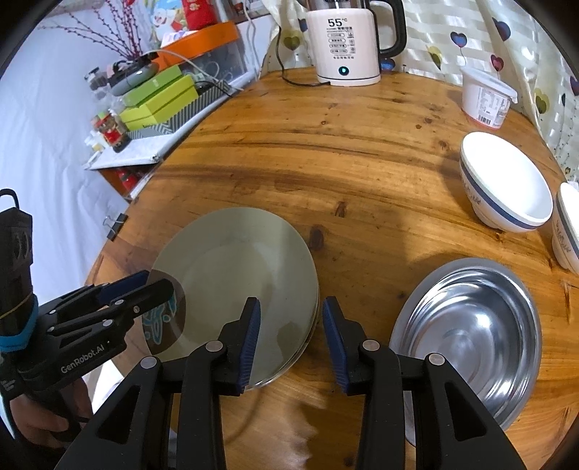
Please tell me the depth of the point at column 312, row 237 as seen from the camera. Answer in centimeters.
19.5

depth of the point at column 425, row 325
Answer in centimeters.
12.7

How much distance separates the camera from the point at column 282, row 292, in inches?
5.4

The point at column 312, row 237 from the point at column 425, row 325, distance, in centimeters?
11.9

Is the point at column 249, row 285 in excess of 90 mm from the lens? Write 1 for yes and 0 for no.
1

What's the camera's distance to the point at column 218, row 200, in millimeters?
250

